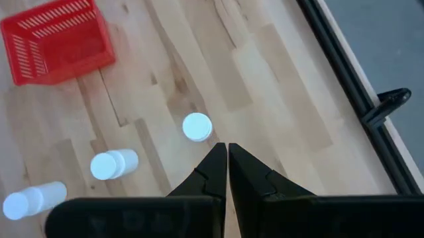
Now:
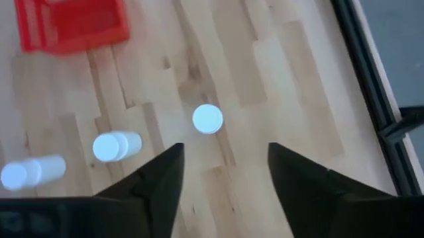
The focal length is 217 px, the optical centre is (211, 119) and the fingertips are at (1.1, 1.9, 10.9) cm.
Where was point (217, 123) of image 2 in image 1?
[207, 130]
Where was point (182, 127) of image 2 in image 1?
[174, 138]
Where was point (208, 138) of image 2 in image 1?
[200, 145]
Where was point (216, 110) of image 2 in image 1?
[204, 118]
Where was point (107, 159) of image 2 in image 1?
[106, 177]
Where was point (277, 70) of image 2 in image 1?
[258, 73]
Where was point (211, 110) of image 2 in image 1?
[199, 118]
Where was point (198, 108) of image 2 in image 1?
[186, 118]
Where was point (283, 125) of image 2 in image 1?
[271, 124]
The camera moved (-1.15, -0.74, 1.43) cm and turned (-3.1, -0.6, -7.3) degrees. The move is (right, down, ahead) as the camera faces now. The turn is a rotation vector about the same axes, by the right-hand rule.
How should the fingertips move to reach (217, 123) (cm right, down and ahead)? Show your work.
Match in image 1: (207, 130)
Lens distortion: small
Without the rotation = (207, 130) rotated by (3.1, 0.6, 7.3) degrees = (209, 118)
Parallax in x = 209 - 217 = -8 px, too small to triangulate
Estimated depth ≈ 26.4 cm
Right of the camera = (x - centre x) · depth / focal length = (217 - 211) · 26.4 / 217 = 0.7 cm
Down from the camera = (y - centre y) · depth / focal length = (123 - 119) · 26.4 / 217 = 0.5 cm
From the fingertips = (right, down, depth) - fingertips = (0.7, 0.5, 26.4) - (1.1, 1.9, 10.9) = (-0.4, -1.4, 15.5) cm
Would closing now pinch that exact spot? no
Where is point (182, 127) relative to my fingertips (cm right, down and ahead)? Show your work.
Match in image 1: (174, 138)
Lens distortion: small
Without the rotation = (174, 138) rotated by (3.1, 0.6, 7.3) degrees = (175, 122)
Parallax in x = 175 - 182 = -7 px, too small to triangulate
Estimated depth ≈ 33.9 cm
Right of the camera = (x - centre x) · depth / focal length = (182 - 211) · 33.9 / 217 = -4.5 cm
Down from the camera = (y - centre y) · depth / focal length = (127 - 119) · 33.9 / 217 = 1.2 cm
From the fingertips = (right, down, depth) - fingertips = (-4.5, 1.2, 33.9) - (1.1, 1.9, 10.9) = (-5.6, -0.7, 23.0) cm
Would closing now pinch that exact spot? no
